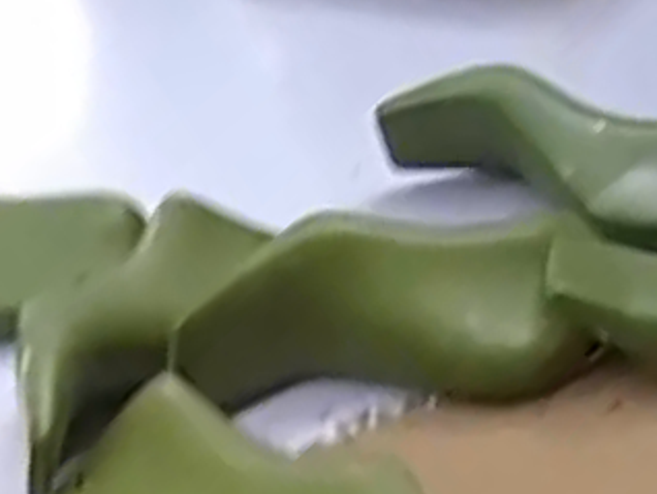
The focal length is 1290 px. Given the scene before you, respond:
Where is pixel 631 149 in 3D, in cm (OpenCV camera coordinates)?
(17.2, -5.6, 71.9)

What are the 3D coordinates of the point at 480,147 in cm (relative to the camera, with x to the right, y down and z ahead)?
(9.0, -5.9, 75.8)

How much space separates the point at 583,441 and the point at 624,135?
0.682 ft

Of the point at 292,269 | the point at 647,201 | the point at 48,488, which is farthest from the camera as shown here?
the point at 647,201

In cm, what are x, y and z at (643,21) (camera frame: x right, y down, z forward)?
(27.8, -20.0, 112.0)

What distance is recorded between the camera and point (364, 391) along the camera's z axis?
2.118 ft

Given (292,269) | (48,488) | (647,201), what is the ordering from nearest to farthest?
1. (48,488)
2. (292,269)
3. (647,201)

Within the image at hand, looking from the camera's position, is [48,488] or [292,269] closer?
[48,488]

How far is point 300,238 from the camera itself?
640mm

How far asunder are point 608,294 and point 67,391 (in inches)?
10.12

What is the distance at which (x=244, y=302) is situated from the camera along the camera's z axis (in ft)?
2.114

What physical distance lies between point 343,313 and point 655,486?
0.176 m

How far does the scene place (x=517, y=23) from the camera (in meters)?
1.139

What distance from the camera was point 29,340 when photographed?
1.954 ft

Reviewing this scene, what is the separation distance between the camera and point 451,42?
115.1cm

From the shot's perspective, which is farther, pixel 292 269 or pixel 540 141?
pixel 540 141

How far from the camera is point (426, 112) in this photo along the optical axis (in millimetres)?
764

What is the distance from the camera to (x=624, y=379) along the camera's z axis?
2.017 ft

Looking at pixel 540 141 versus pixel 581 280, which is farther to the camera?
pixel 540 141

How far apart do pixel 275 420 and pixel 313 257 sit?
0.084 meters

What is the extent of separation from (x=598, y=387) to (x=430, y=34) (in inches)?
23.50

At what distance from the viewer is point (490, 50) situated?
114.7 cm

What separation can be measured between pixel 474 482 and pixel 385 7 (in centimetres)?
65.5
